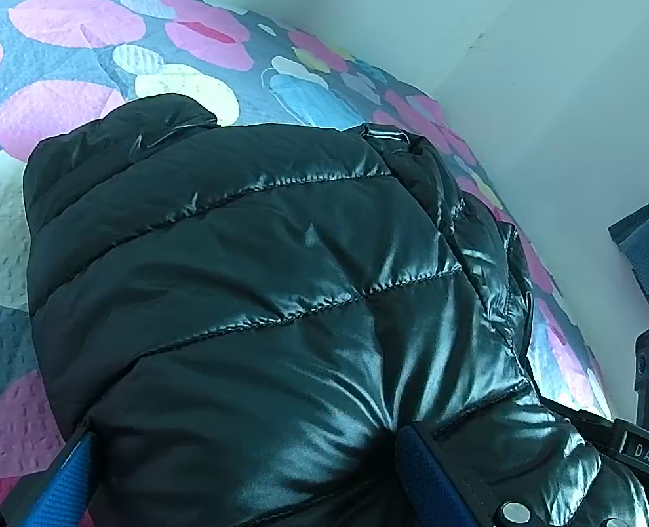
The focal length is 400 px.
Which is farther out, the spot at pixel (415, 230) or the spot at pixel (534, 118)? the spot at pixel (534, 118)
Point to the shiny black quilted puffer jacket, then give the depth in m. (270, 321), 0.110 m
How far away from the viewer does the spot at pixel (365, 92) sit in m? 0.633 m
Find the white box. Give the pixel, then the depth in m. no white box visible
